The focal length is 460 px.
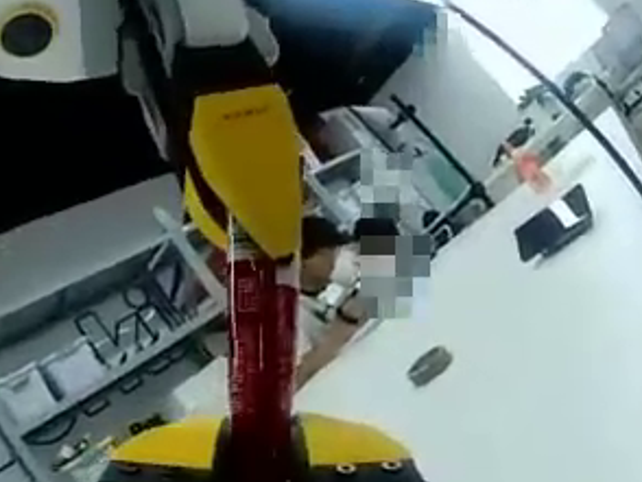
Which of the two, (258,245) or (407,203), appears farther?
(407,203)

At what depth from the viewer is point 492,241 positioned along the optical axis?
132.9 centimetres

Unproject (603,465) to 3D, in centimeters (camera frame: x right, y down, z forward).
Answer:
(20.4, 16.2, 25.3)

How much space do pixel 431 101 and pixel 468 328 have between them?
5285mm

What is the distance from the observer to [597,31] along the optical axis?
4.014 metres

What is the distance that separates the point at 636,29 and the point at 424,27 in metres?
2.779

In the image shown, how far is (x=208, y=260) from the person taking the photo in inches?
143.78

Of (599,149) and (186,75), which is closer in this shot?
(186,75)

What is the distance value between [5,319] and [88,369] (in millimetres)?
528

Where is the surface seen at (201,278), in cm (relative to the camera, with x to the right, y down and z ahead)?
(-71.3, 22.9, 271.0)

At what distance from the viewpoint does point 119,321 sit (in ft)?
9.527

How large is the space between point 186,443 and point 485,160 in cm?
573.4

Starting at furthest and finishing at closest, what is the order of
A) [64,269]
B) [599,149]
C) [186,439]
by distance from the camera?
[64,269]
[599,149]
[186,439]

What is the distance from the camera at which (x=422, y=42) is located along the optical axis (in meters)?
5.442

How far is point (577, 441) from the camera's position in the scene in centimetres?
30.3

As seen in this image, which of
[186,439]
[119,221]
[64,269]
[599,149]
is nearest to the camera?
[186,439]

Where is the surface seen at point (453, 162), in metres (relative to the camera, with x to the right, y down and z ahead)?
(0.684, -0.393, 2.283)

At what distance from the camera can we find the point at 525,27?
460.7 cm

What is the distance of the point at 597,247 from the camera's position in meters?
0.614

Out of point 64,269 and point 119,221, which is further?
point 119,221

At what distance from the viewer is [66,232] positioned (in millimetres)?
3002

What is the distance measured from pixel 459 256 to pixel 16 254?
9.140 feet

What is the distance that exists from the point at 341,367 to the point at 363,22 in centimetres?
392.4
